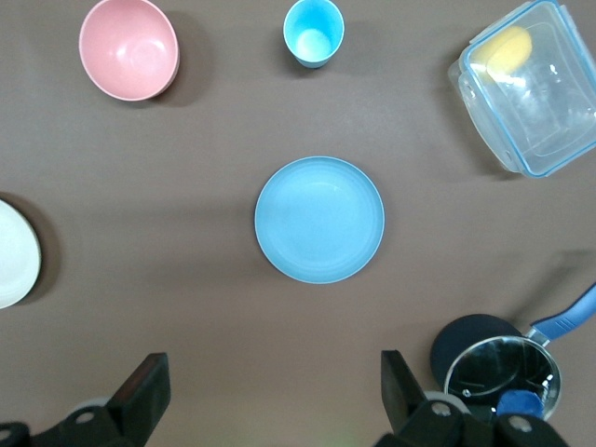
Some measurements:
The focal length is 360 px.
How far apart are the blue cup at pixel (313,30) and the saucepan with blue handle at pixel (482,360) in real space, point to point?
54.4cm
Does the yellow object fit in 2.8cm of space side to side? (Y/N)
N
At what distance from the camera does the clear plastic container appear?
46.6cm
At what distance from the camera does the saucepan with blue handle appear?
53.1cm
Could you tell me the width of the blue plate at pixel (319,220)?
20.0cm
